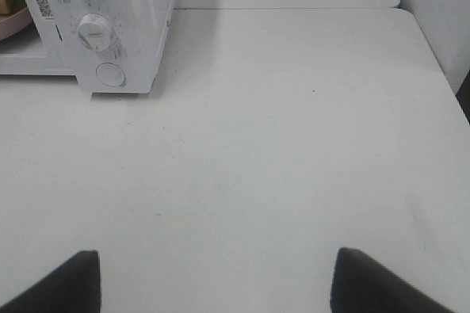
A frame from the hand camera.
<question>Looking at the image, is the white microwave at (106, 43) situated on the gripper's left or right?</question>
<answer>Easy: left.</answer>
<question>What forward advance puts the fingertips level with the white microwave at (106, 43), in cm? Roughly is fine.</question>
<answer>Roughly 37cm.</answer>
